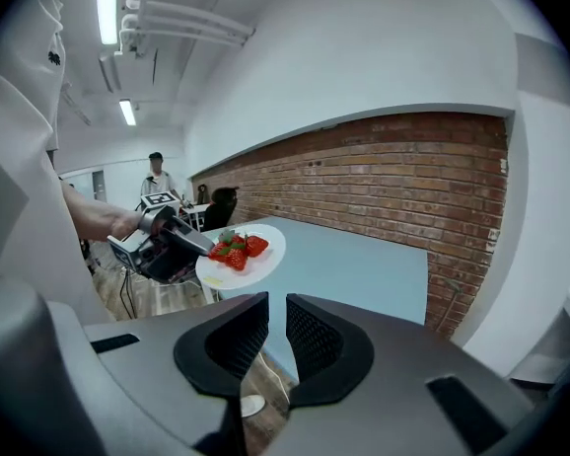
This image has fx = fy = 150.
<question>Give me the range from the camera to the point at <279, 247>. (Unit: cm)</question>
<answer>around 22.0 centimetres</answer>
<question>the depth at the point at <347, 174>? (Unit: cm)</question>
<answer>around 81.3 centimetres</answer>
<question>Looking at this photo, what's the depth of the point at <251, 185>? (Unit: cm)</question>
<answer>around 152.4 centimetres</answer>
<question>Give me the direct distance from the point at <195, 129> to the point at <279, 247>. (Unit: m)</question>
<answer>around 3.208 metres</answer>
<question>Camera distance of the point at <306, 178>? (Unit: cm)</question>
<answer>around 102.7 centimetres</answer>
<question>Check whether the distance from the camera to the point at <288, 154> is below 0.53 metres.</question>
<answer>no</answer>
